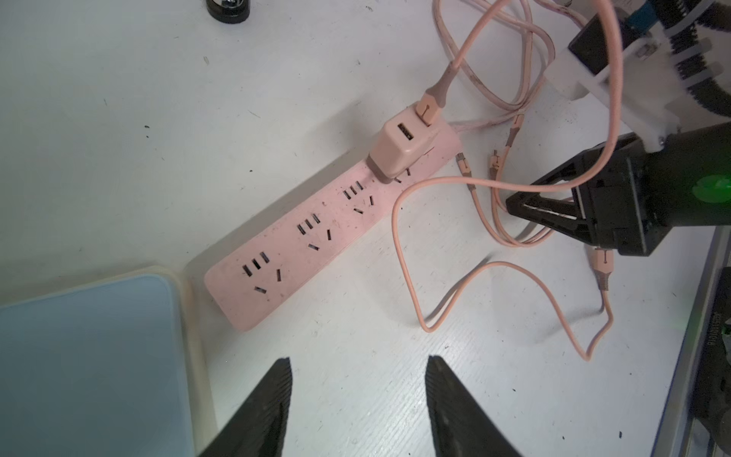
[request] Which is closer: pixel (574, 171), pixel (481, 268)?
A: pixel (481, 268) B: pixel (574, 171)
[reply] B
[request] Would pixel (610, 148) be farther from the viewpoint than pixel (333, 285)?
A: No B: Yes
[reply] A
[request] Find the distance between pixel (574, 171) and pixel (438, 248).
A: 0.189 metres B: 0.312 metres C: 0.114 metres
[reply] C
